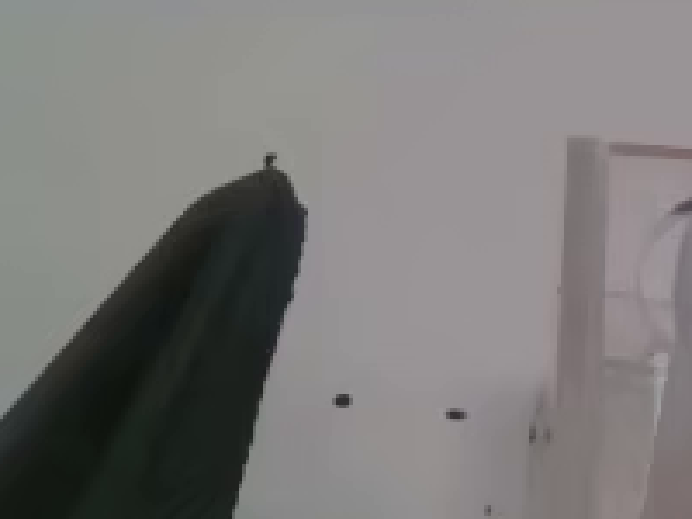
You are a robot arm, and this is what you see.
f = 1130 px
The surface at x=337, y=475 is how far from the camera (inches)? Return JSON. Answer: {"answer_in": 8}
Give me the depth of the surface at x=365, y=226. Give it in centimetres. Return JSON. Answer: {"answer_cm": 23}
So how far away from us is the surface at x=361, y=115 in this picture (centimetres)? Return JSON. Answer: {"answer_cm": 25}
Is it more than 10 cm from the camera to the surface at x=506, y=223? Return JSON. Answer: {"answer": true}
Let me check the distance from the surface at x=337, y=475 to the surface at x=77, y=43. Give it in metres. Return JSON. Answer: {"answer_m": 0.12}
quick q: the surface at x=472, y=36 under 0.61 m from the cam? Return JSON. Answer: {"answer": true}
